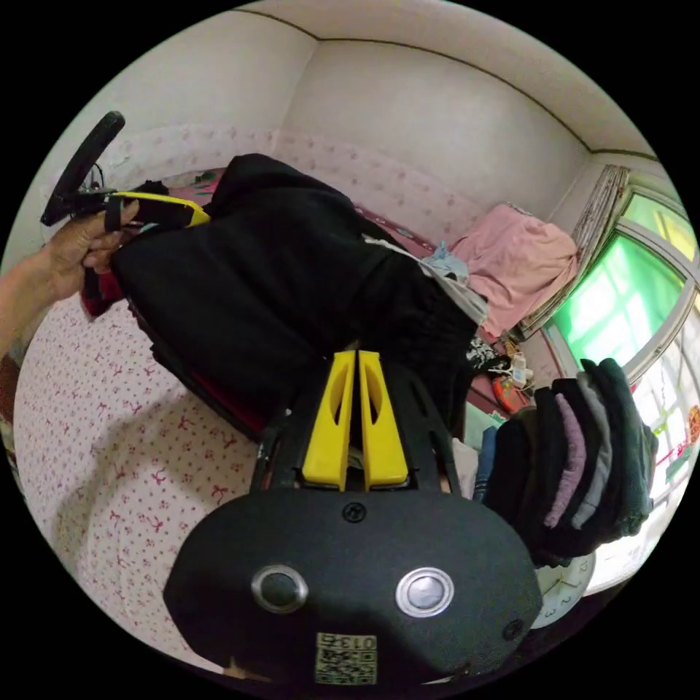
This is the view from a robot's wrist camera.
Operator: What depth would a depth sensor at the camera report for the point at (514, 389) in centimeters? Round it.
Robot: 88
Operator: Find the difference in distance from the camera, the point at (513, 369) versus the point at (204, 503). I need it in centimeters. Round it.
Robot: 59
Operator: What is the distance between the point at (305, 457) and the point at (481, 347), measured point to point in centimeters? Round it.
Robot: 125
Operator: Which of the point at (423, 444) and the point at (481, 347) is at the front, depth-wise?
Robot: point at (423, 444)
Operator: Need depth of the point at (305, 457) from the camera. I need it in centimeters. Round it.
Robot: 6
Operator: Guess how far the point at (284, 454) is from the lens. I need it in centimeters. Round it.
Robot: 6
Operator: Say how far the point at (513, 369) is from the point at (204, 503). I need it in centimeters. Round it.
Robot: 144
Operator: How far apart, point to point, are the point at (284, 454) and the point at (514, 389) in centimeters? Round it.
Robot: 122
